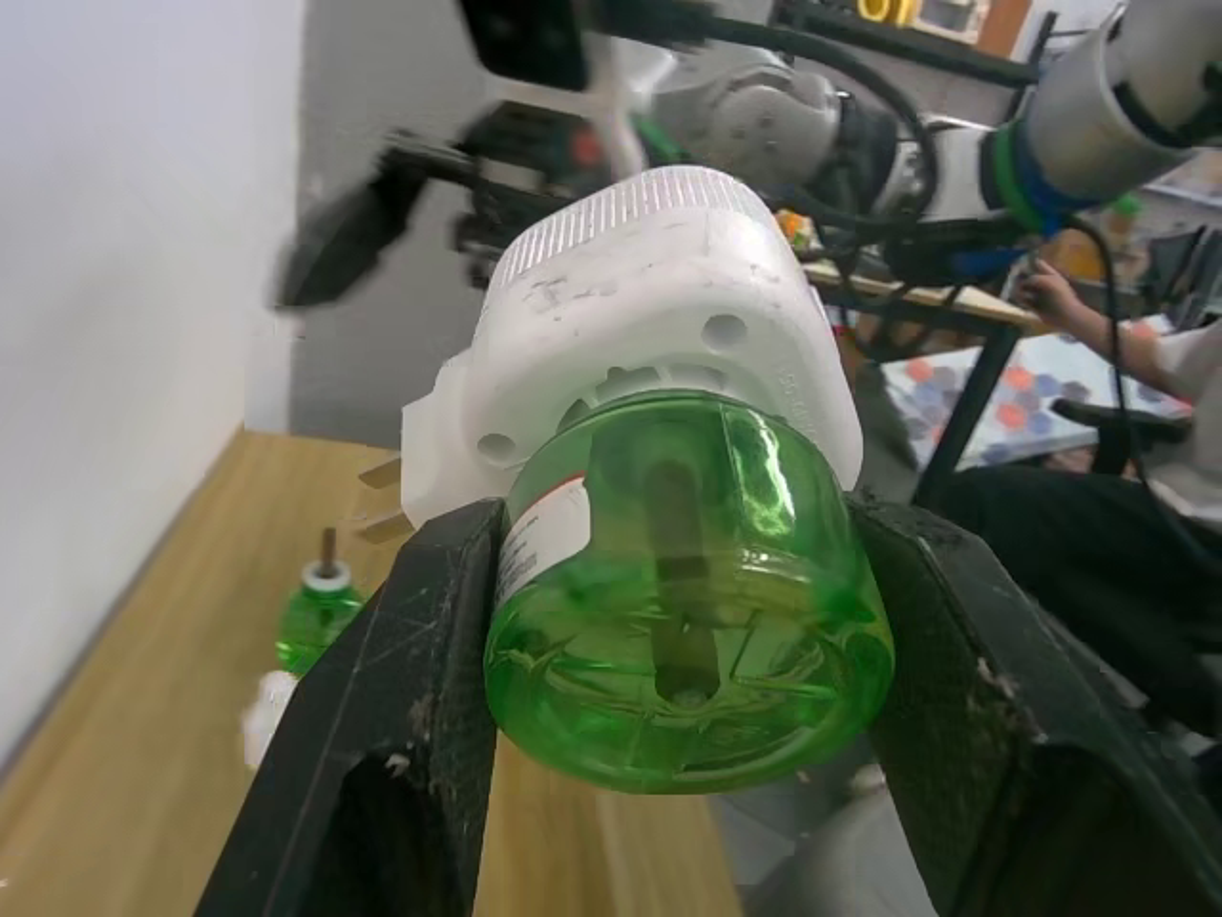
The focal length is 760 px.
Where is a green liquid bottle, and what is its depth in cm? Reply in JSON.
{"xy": [690, 640], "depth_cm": 6.9}
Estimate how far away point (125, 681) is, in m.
0.343
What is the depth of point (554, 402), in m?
0.096
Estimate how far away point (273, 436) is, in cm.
57.3
